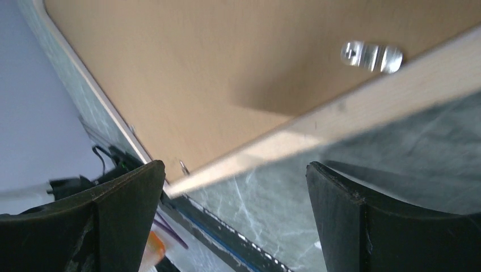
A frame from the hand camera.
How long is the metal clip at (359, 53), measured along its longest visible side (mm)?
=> 24 mm
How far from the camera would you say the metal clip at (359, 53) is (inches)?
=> 4.2 in
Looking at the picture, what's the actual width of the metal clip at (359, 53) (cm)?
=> 1.1 cm
